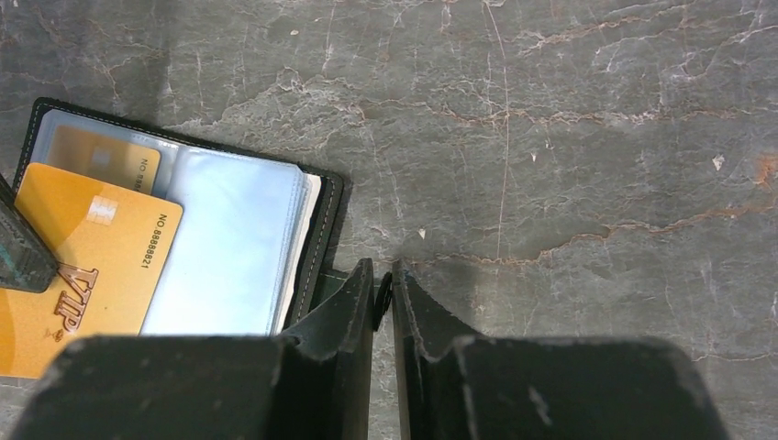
Measured against the claw, the card holder at 190,156 lies left.
Ignoring sideways offset, the card holder at 190,156 is ahead of the fingertips along the tool axis by 51 mm.
Relative to the jaws, the side-to-side position of the gold card at 120,162 is 119 mm to the left.
In the gripper's forward direction, the gap from the tips to the gold card at 120,162 measures 51 mm.
